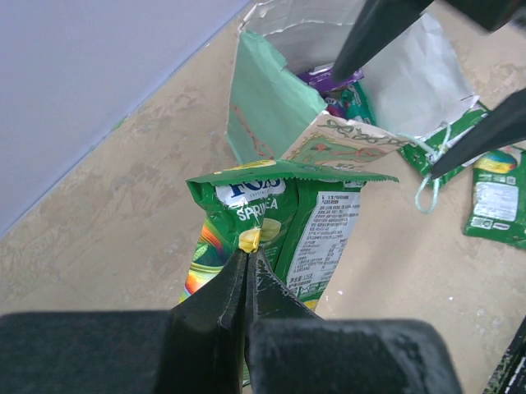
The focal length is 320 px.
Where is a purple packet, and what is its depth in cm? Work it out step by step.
Location: (318, 78)
Edge pixels: (327, 64), (334, 89)
Apparent size = sqrt((334 - 327)**2 + (89 - 64)**2) = 26 px
Real size ~ 3.1 cm
Depth = focal length * real size / apparent size = 320 * 3.1 / 26 = 38.2 cm
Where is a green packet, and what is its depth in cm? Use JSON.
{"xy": [497, 219], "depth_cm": 48.8}
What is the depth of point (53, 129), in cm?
48.8
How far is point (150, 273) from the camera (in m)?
0.493
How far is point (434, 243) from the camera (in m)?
0.499
